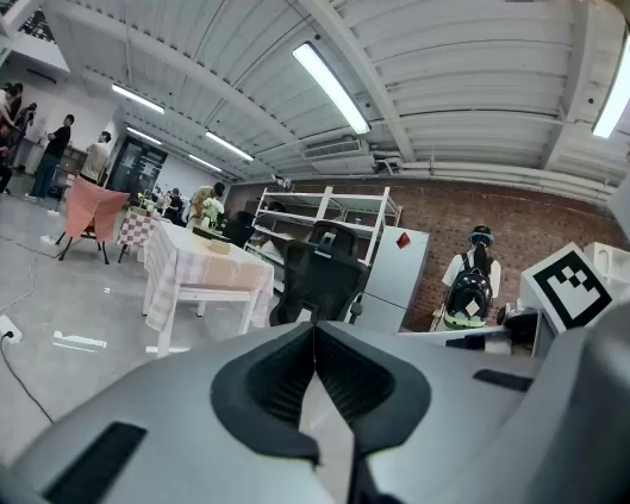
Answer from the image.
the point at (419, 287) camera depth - 2.23 meters.
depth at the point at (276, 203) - 3.96 meters.
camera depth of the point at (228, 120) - 2.94 meters.
